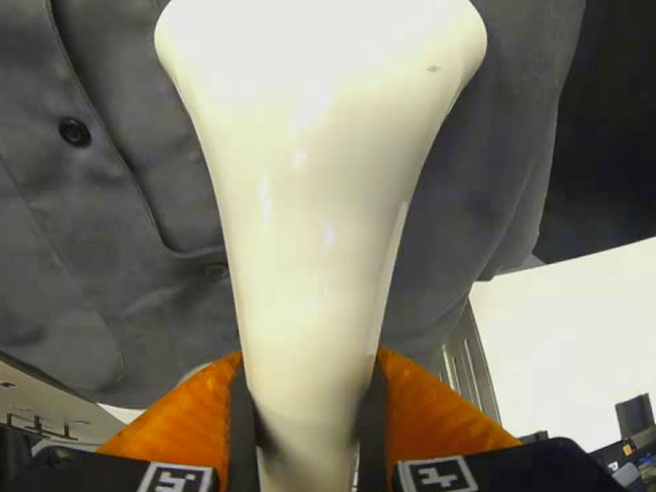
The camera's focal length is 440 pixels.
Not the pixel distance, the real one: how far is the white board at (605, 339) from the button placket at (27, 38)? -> 78.0 cm
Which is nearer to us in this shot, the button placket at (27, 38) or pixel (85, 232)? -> the button placket at (27, 38)
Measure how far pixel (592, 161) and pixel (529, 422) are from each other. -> 79.2 cm
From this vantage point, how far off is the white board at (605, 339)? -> 59.2 cm
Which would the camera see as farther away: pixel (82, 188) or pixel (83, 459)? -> pixel (82, 188)
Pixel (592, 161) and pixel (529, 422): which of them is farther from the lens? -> pixel (592, 161)
